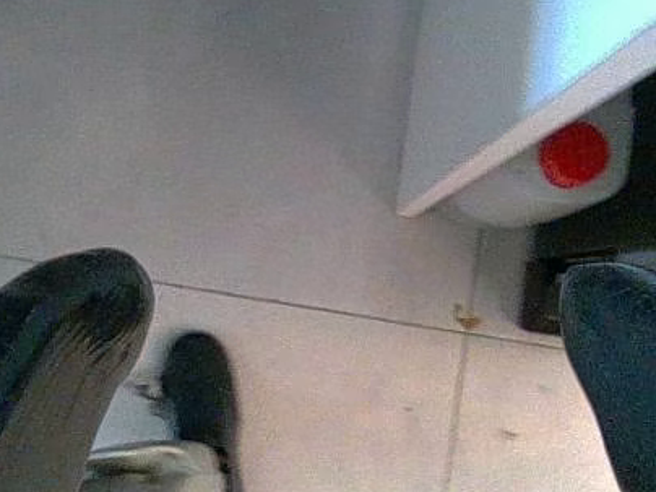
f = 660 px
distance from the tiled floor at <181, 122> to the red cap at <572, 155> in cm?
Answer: Approx. 38.5 cm.
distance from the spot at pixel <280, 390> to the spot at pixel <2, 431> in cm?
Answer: Approx. 60.2 cm.
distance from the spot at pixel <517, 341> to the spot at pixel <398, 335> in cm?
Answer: Approx. 11.8 cm.
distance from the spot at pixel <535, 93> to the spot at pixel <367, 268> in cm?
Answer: Approx. 41.1 cm.
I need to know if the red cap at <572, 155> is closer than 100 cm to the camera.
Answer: Yes.
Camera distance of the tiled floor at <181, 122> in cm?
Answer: Approx. 65.4 cm.
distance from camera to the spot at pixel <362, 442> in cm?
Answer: Approx. 65.0 cm.
